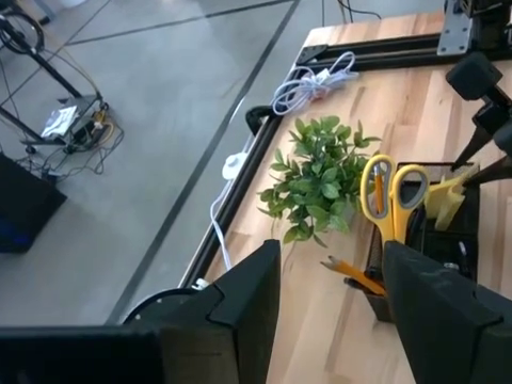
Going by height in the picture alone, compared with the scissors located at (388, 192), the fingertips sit lower.
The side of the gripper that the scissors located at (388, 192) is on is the right.
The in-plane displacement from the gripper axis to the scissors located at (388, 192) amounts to 8.1 centimeters right and 6.6 centimeters down.
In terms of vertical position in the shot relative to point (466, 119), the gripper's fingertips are further down.
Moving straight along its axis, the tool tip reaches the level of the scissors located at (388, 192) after 24.8 centimeters.
